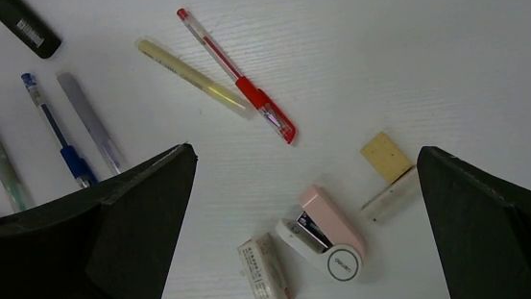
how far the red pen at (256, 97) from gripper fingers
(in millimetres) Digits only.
152

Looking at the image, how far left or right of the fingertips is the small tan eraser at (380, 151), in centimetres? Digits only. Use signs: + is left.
-5.4

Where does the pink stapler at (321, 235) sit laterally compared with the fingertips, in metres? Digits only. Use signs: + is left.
-0.012

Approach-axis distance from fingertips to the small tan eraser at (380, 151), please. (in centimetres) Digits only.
6.8

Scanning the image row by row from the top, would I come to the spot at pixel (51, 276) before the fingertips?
no

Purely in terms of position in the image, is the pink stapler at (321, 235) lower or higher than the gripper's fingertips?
lower

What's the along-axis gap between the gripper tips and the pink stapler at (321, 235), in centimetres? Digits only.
2.0

